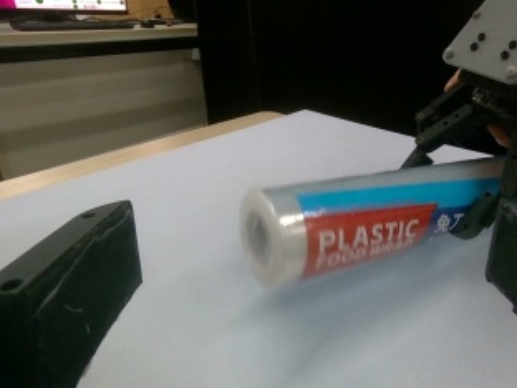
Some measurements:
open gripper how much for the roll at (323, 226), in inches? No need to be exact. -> 2 in
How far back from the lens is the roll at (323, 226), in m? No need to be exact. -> 0.20 m
